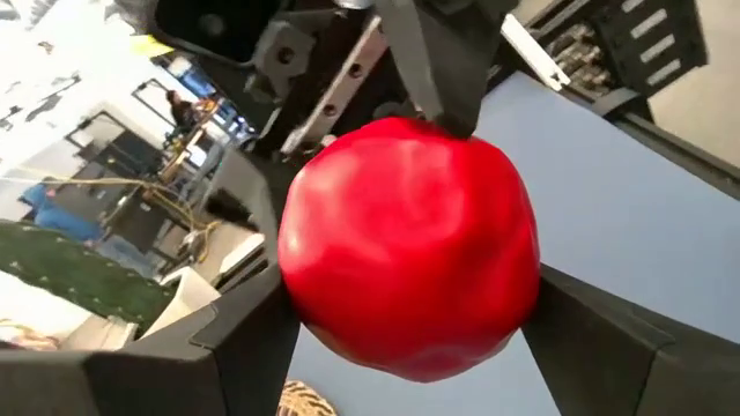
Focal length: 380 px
**Question:** How far is the red fruit located at 409,254 from the end effector fingertips? Round it. Say it as you would aloud.
**Answer:** three centimetres

